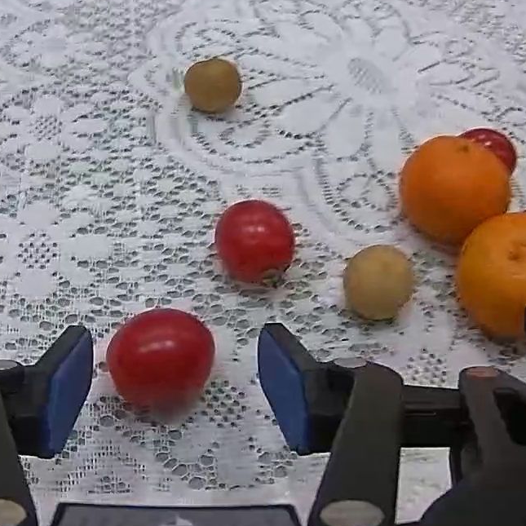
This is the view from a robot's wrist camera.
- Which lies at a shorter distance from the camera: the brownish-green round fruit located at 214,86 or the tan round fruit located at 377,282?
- It looks like the tan round fruit is nearer.
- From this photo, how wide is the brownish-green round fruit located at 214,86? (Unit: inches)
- Approximately 1 in.
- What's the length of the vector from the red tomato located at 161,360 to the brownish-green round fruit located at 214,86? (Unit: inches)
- Looks like 6 in.
